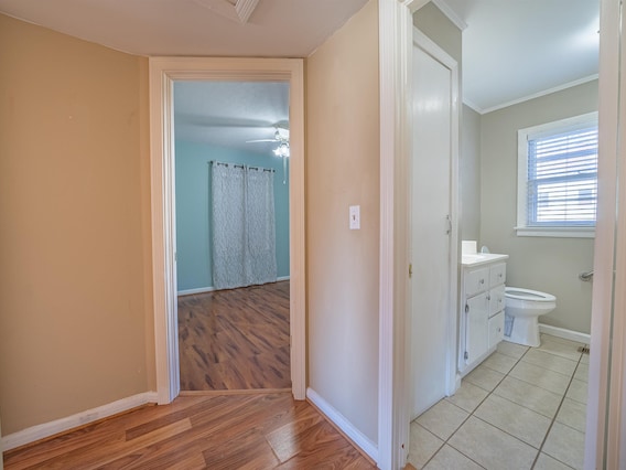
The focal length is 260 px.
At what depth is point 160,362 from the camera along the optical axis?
1674 mm

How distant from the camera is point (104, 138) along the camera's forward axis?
1.53 m

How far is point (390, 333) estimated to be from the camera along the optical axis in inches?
44.6

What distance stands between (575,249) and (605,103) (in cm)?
276

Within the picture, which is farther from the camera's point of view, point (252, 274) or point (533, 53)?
point (252, 274)

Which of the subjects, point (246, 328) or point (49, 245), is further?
point (246, 328)

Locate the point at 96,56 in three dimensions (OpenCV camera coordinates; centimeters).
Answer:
(-125, -103, 150)

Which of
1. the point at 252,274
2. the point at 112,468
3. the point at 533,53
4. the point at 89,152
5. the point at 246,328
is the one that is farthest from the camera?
the point at 252,274

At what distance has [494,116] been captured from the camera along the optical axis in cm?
298

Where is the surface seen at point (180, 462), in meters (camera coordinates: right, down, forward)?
(-0.64, 1.09, 1.24)

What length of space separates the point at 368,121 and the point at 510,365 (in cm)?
228

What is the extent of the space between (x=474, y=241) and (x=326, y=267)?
84.2 inches

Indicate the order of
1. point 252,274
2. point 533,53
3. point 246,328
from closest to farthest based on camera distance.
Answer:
1. point 533,53
2. point 246,328
3. point 252,274

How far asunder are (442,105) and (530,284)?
7.74ft

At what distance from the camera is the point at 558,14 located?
1623 mm

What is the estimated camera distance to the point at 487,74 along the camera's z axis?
2311 millimetres

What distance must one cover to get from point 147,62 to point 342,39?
1.22 metres

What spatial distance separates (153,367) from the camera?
5.56 ft

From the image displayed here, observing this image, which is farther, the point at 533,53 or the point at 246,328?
the point at 246,328

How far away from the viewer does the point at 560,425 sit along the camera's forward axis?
144cm

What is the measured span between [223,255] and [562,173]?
4675 millimetres

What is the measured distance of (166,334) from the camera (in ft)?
5.48

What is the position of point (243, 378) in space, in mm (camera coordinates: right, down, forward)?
(-526, 1086, 1938)
